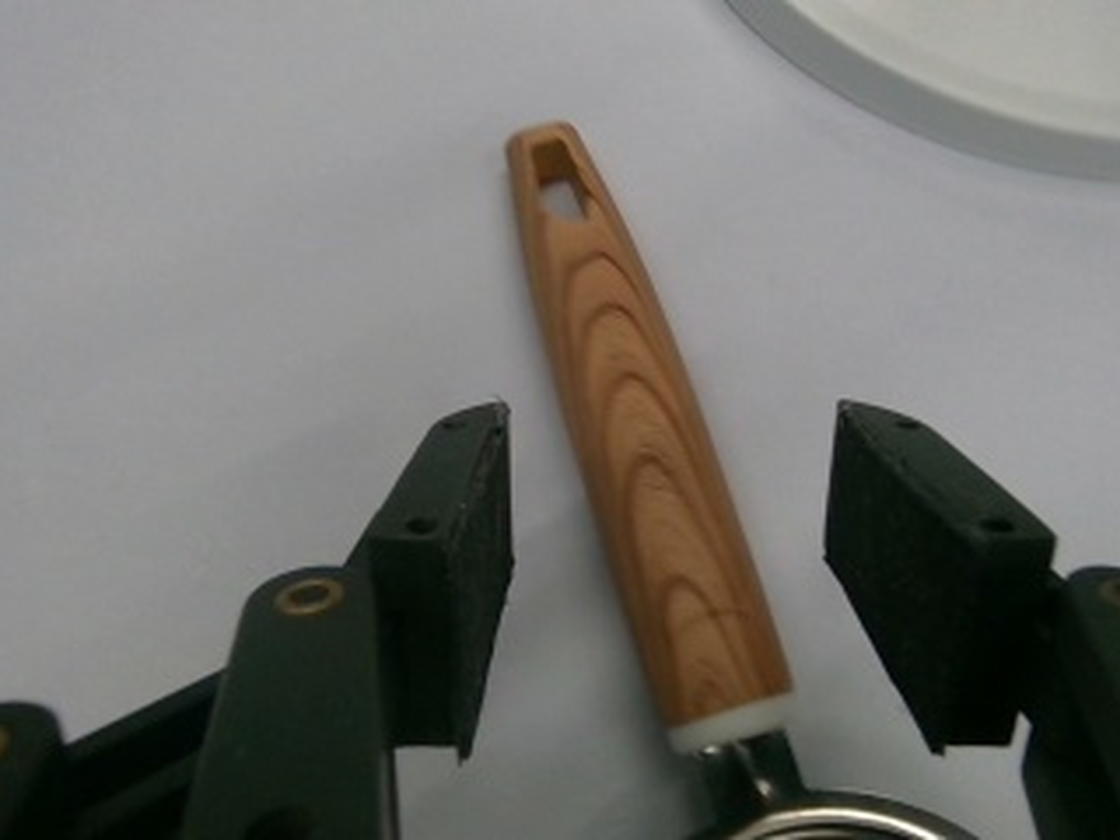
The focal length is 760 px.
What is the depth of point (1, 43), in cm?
17.1
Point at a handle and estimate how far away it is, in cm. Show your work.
Location: (698, 610)
Opposite edges: (579, 453), (699, 413)
Size in pixels = sqrt((699 - 579)^2 + (453 - 413)^2) = 126 px
Physical size ≈ 2.1 cm
Depth = focal length * physical size / size in pixels = 760 * 2.1 / 126 = 12.7 cm
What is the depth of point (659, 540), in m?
0.12
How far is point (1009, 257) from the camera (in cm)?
16.1
